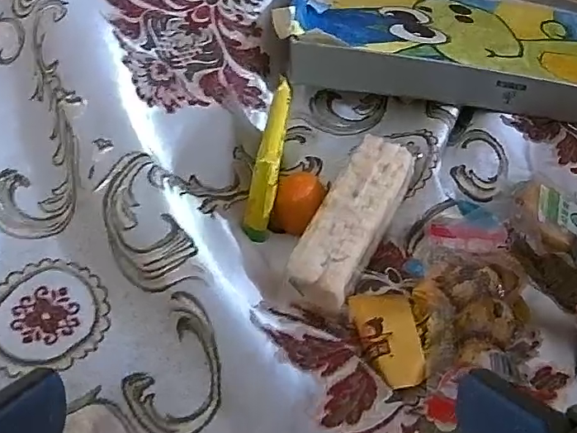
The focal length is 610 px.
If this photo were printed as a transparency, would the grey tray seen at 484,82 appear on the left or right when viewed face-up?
right
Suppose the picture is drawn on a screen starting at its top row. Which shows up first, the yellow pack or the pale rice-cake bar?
the yellow pack
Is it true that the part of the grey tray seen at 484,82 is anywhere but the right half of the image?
no
